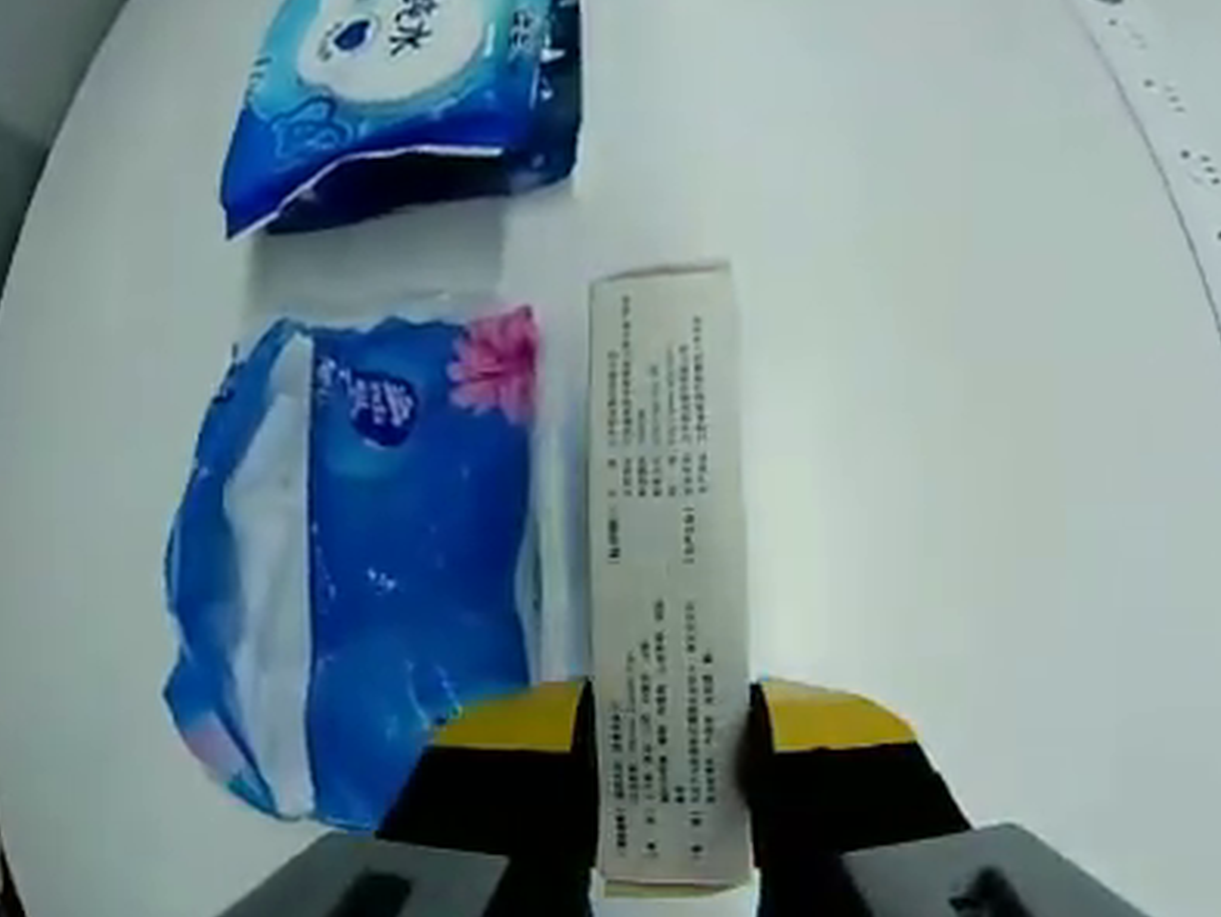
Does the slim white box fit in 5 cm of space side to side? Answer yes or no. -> yes
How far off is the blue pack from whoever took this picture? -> 11.4 cm
